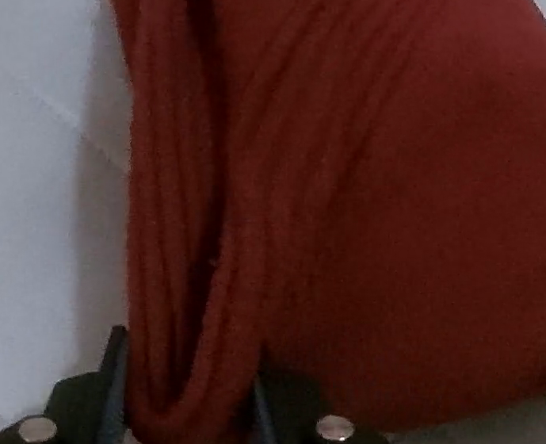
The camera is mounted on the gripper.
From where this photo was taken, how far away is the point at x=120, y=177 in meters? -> Estimated at 0.182 m.
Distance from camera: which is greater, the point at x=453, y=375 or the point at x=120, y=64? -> That would be the point at x=120, y=64.
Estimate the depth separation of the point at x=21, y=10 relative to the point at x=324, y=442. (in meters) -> Looks like 0.133 m.
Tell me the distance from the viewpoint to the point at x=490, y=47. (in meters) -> It's 0.167 m away.
